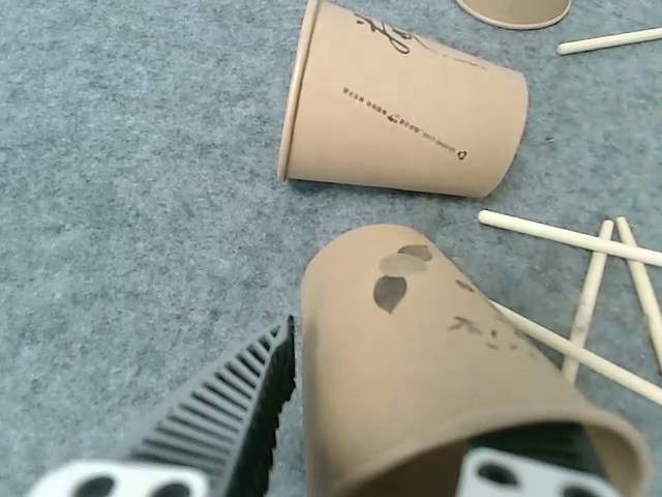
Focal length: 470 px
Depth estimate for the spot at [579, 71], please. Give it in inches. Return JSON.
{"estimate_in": 10}
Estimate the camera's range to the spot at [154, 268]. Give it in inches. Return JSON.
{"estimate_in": 8}
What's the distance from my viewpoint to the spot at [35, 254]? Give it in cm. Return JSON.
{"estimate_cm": 20}
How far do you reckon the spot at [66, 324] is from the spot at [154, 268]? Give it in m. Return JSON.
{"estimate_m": 0.04}
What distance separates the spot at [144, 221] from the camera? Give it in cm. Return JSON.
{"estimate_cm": 21}
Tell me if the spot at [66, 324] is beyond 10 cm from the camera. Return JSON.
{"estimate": true}
